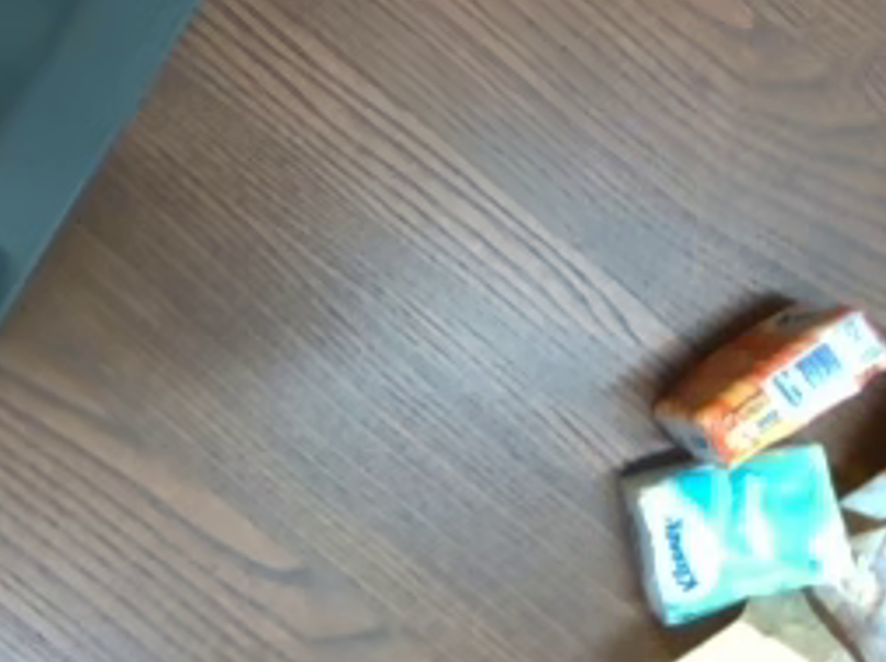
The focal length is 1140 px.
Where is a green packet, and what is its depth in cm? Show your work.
Location: (737, 527)
Opposite edges: (640, 553), (834, 504)
Apparent size = √((834 - 640)² + (553 - 504)²) = 200 px
Real size ≈ 7.6 cm
Distance = focal length · real size / apparent size = 1140 · 7.6 / 200 = 43.3 cm
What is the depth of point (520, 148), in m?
0.454
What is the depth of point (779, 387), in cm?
40.5
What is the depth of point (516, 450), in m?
0.448
